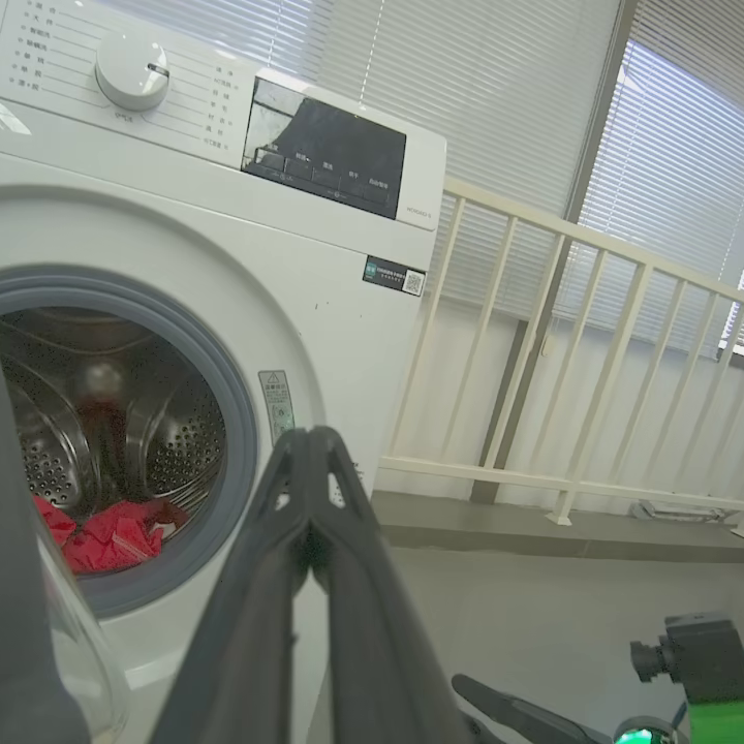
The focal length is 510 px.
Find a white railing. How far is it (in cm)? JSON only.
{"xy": [733, 484], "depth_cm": 229.2}
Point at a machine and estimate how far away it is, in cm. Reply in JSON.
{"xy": [190, 210], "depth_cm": 41.4}
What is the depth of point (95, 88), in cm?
37.8
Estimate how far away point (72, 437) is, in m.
0.784
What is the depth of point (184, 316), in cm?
44.5
